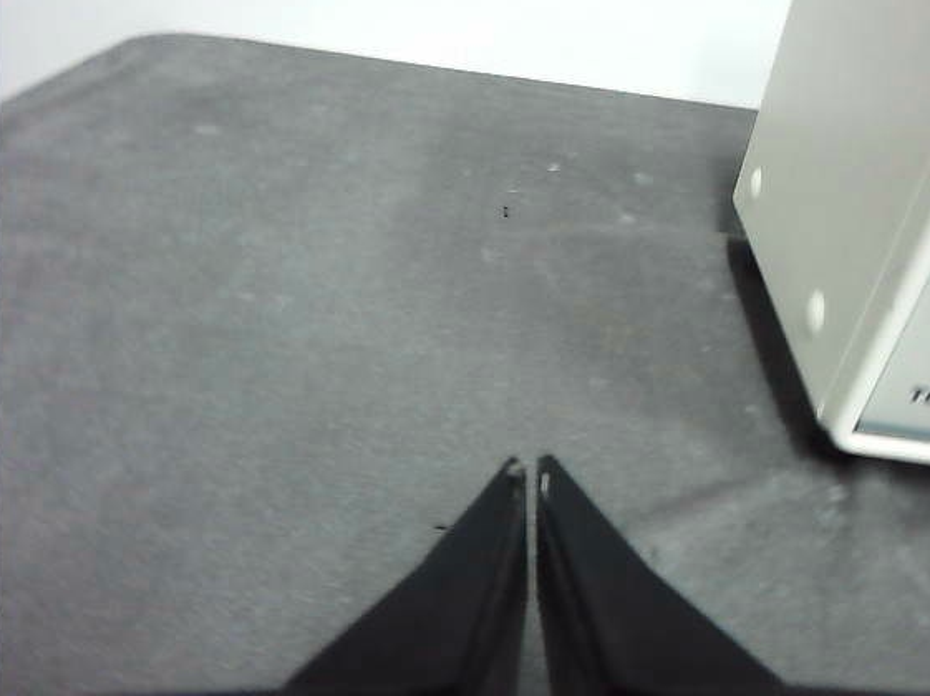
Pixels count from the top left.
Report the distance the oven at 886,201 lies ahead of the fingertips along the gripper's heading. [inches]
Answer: 5.7 inches
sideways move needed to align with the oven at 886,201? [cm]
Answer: 11.8 centimeters to the right
